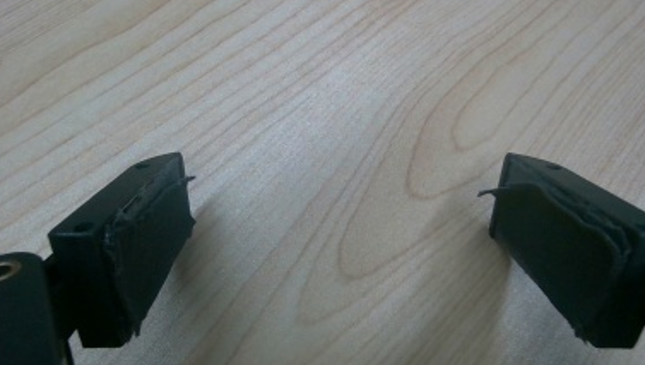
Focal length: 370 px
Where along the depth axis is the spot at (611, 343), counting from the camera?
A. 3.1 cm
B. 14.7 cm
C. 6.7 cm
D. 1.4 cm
C
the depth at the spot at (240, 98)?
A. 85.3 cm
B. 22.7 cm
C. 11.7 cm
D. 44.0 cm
C
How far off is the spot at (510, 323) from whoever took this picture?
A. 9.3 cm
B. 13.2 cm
A
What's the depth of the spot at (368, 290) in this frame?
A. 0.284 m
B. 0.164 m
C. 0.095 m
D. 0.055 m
C
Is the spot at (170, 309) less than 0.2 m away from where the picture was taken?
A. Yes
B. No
A
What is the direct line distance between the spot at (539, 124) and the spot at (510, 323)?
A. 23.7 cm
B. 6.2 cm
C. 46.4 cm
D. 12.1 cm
B
